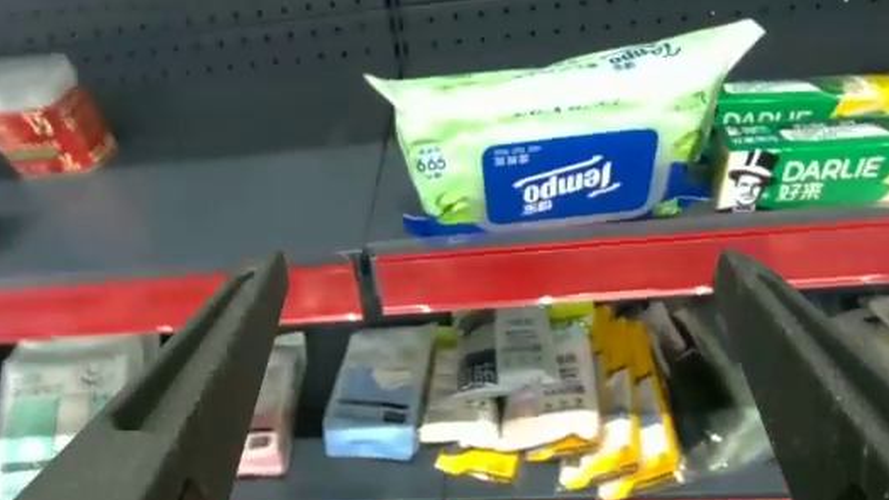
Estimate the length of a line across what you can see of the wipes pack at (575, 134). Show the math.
Real span ≈ 8.9 cm
Opposite edges: (565, 61), (588, 220)
Apparent span = √((588 - 565)² + (220 - 61)²) = 161 px
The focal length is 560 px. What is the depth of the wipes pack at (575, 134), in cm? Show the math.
Depth = focal length · real span / apparent span = 560 · 8.9 / 161 = 31.0 cm
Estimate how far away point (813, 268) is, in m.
0.339
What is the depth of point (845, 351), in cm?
9.2
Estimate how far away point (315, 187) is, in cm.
43.6
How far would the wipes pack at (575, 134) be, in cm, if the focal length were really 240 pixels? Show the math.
Depth = focal length · real span / apparent span = 240 · 8.9 / 161 = 13.3 cm
